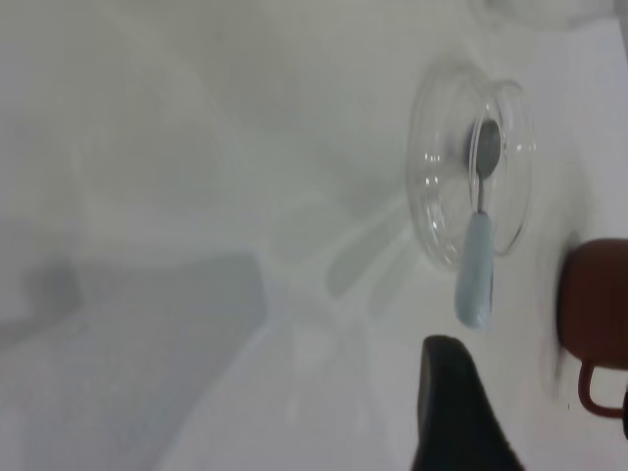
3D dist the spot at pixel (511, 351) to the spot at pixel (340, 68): 217 millimeters
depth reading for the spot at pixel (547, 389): 406 millimeters
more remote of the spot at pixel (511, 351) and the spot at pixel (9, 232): the spot at pixel (511, 351)
